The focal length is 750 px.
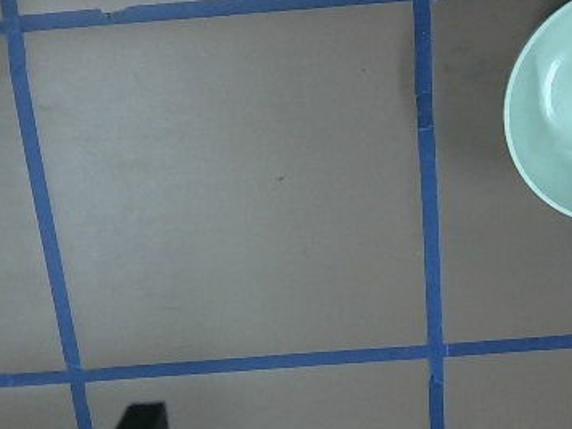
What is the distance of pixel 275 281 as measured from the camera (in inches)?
19.67

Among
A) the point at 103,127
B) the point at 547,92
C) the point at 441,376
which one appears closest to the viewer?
the point at 547,92

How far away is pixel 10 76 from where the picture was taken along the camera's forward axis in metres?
0.462

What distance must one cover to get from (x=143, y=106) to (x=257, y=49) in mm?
80

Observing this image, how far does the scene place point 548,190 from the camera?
1.367ft

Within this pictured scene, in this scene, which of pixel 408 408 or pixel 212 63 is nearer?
pixel 212 63

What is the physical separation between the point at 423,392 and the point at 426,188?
0.484 feet

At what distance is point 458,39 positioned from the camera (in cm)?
43.7

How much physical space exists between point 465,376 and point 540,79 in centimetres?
20.9

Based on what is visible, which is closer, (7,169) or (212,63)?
(212,63)

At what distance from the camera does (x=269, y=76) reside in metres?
0.452

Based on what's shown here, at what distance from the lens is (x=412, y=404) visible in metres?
0.526

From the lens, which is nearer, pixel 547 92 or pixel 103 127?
pixel 547 92

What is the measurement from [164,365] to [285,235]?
12.6cm

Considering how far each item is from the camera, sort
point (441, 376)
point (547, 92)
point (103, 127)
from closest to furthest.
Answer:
point (547, 92) < point (103, 127) < point (441, 376)

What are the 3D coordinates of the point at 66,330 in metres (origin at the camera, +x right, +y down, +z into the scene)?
(-0.146, 0.077, 0.521)

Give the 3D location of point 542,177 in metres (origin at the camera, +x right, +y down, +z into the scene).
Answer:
(0.148, -0.021, 0.422)

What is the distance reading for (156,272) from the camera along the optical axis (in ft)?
1.647

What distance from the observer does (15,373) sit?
53.5cm

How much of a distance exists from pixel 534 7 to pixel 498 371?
0.805 feet

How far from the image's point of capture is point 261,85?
454mm

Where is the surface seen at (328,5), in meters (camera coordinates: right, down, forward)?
(0.025, -0.124, 0.435)

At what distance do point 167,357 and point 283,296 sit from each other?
9.1 centimetres
